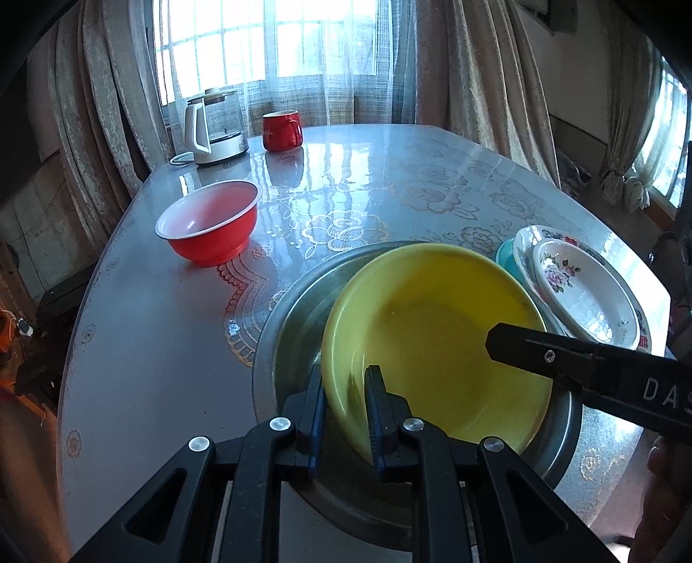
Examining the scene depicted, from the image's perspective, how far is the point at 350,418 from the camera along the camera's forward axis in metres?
0.091

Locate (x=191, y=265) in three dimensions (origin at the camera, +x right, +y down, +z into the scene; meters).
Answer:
(-0.160, -0.039, 0.246)

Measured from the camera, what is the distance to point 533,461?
84mm

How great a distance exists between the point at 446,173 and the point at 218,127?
739 mm

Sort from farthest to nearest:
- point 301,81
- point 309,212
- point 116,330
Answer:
point 301,81 → point 309,212 → point 116,330

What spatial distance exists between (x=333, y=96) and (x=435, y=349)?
1.070m

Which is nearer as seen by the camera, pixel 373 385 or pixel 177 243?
pixel 373 385

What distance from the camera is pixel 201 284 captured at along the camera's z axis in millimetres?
227

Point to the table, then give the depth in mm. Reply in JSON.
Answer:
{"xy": [433, 147], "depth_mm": 549}

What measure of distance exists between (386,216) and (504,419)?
25.5cm

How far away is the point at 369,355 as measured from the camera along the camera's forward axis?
0.133m

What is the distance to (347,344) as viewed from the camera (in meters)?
0.118

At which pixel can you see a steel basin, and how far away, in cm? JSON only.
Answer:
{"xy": [299, 299], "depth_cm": 14.0}

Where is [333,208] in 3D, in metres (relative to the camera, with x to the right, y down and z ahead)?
(-0.012, -0.114, 0.314)

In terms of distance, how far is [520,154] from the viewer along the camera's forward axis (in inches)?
37.91

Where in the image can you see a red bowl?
(210, 221)

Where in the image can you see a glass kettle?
(214,128)

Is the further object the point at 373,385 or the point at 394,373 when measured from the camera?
the point at 394,373

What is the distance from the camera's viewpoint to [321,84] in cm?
75.5

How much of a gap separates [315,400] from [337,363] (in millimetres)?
19

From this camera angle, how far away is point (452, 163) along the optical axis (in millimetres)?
471
